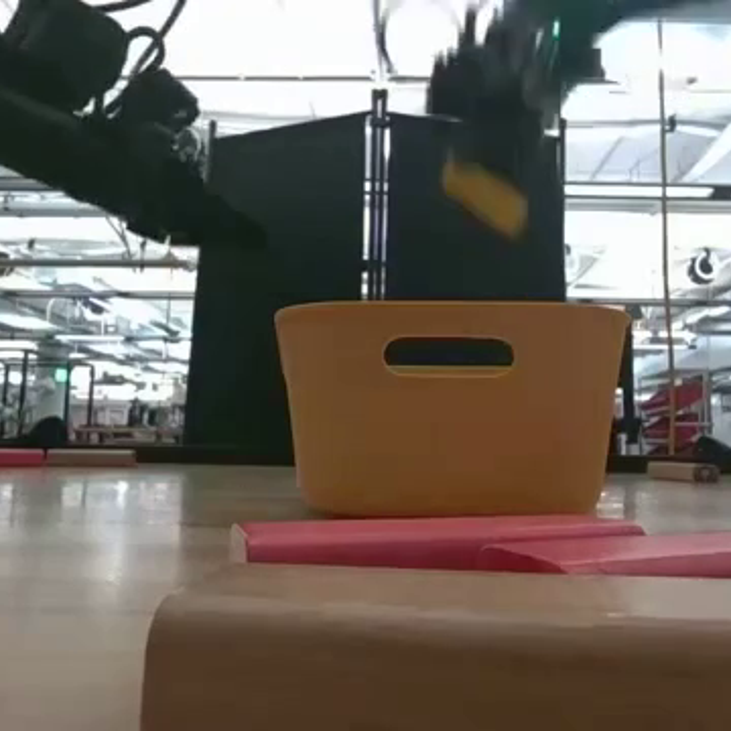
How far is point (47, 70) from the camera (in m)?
0.467
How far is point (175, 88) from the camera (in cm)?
47.7
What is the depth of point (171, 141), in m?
0.414
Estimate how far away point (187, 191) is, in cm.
47.5
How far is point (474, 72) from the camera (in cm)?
56.7
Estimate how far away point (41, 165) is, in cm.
46.3
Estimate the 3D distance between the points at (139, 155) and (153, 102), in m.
0.086
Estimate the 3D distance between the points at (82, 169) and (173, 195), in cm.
7.2
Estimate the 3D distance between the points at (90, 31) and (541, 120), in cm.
35.4
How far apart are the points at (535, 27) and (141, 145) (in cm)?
29.1
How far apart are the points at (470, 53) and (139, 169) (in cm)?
29.8
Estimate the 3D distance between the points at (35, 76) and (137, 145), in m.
0.131
